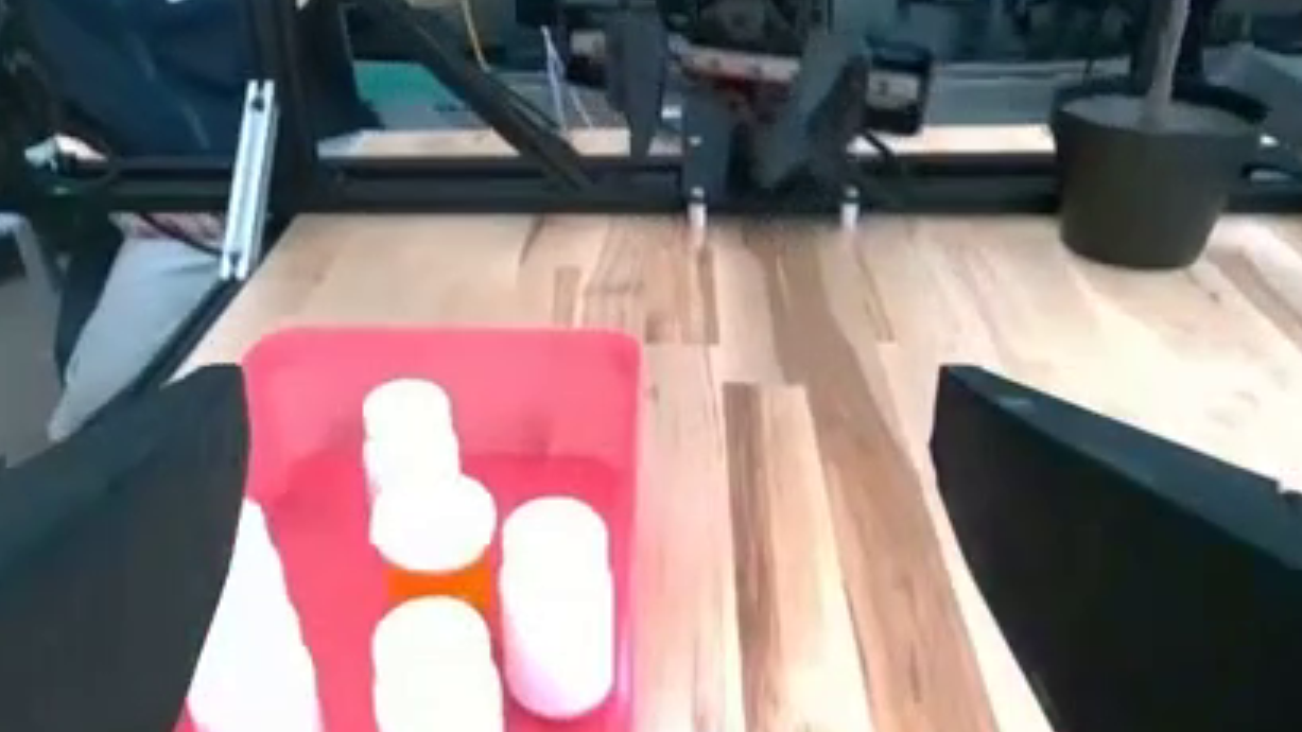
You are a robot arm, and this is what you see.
Grasp planning: width of the pill bottle at (558, 593)?
My estimate is 38 mm.
The length of the pill bottle at (558, 593) is what?
around 78 mm
depth of the red basket at (542, 383)
Roughly 504 mm from the viewpoint.
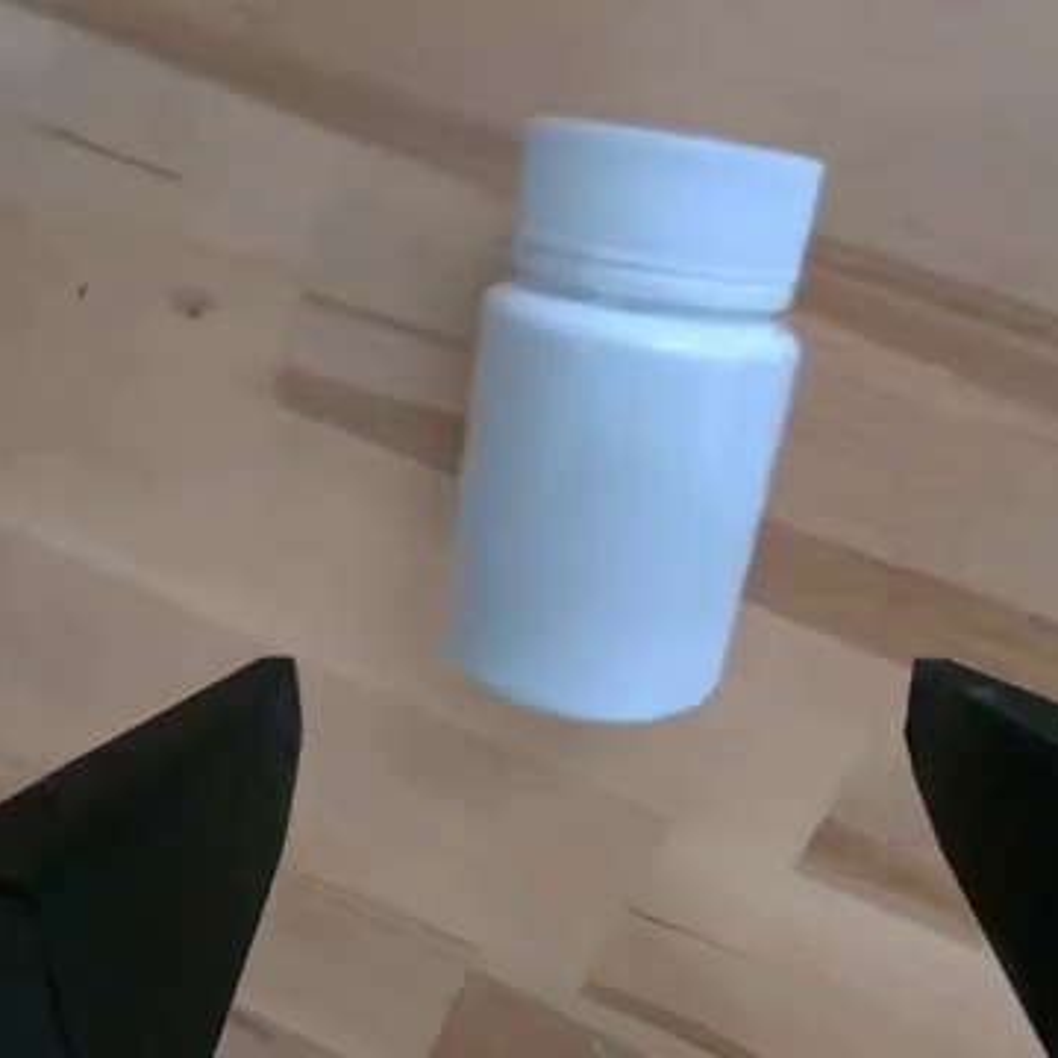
Grasp planning: width of the white cap at (665, 216)?
My estimate is 17 mm.
The length of the white cap at (665, 216) is what?
around 32 mm
depth of the white bottle at (639, 351)
Roughly 104 mm from the viewpoint.
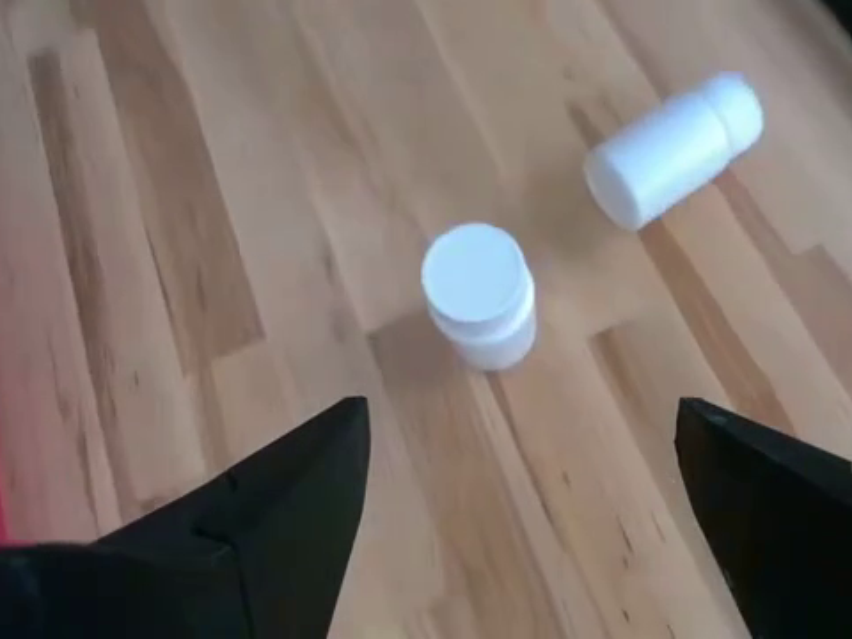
depth of the white bottle at (673, 149)
Roughly 234 mm from the viewpoint.
